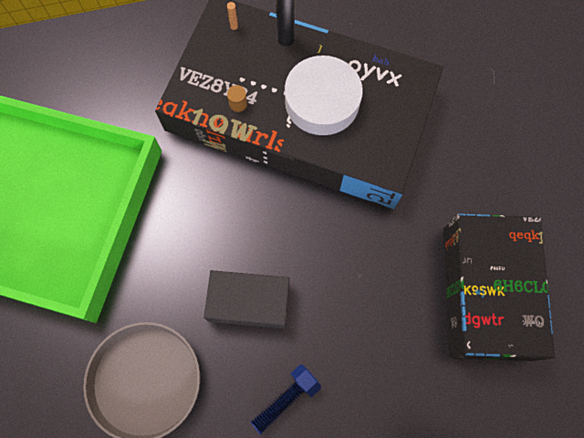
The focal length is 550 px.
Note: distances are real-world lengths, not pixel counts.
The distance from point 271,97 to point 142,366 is 15 cm.
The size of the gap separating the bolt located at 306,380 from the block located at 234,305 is 2 cm.
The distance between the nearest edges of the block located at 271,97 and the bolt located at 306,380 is 9 cm.
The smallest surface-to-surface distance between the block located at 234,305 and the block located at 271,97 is 5 cm.
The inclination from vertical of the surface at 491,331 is 90°.
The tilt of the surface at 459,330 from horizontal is 89°.
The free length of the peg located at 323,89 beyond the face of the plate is 1 cm.
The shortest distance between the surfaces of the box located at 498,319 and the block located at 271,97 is 3 cm.
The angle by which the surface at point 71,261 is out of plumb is 90°.
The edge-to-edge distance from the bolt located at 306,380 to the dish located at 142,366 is 3 cm.
